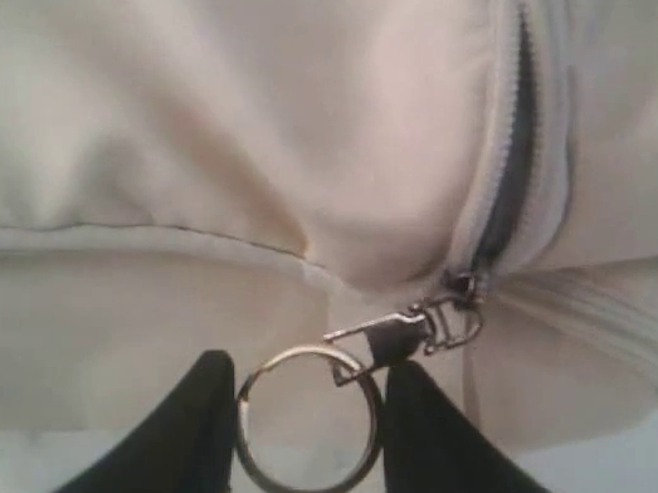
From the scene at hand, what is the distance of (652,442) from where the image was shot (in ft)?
0.814

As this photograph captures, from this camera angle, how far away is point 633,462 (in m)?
0.249

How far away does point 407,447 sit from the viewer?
91 millimetres

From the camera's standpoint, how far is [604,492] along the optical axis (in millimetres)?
251

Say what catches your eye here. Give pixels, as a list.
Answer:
- dark slit (513, 167)
- small clasp (395, 335)
